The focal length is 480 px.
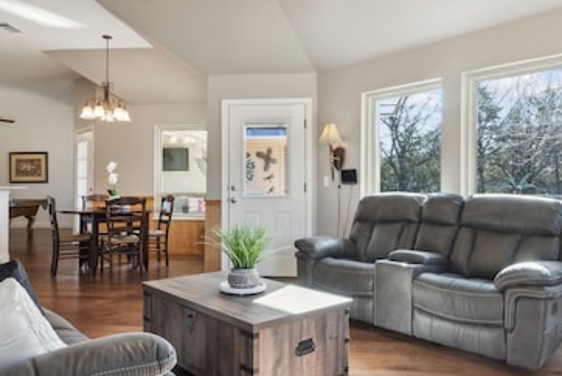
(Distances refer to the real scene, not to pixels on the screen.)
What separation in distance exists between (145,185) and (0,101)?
4339 millimetres

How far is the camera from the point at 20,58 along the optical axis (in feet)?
21.2

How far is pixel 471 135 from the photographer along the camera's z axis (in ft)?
13.7

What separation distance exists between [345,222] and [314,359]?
9.26ft

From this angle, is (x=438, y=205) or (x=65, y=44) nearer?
(x=438, y=205)

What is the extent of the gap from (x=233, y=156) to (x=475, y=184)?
8.65 feet

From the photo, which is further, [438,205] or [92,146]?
[92,146]

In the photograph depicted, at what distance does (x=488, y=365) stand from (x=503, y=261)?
2.47ft

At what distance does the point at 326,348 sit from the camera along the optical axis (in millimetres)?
2532

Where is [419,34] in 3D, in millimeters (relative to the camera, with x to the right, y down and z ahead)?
(1241, -1369, 4289)

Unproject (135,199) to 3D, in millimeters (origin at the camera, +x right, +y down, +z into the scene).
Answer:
(-1817, 146, 5937)

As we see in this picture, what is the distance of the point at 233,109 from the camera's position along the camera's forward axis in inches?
217

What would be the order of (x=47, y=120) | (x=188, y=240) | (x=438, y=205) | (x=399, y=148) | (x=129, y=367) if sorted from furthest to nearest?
(x=47, y=120)
(x=188, y=240)
(x=399, y=148)
(x=438, y=205)
(x=129, y=367)

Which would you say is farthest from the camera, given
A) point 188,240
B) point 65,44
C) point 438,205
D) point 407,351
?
point 188,240

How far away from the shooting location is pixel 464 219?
3.67m

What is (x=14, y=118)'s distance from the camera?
34.2ft

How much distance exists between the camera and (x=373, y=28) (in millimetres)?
4416

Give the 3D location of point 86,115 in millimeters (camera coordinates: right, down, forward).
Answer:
(-2420, -894, 5884)

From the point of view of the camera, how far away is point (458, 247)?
143 inches

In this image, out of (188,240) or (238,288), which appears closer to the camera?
(238,288)

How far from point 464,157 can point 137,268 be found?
4007 mm

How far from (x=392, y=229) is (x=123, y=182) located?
5.09 m

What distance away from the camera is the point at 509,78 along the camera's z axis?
12.9ft
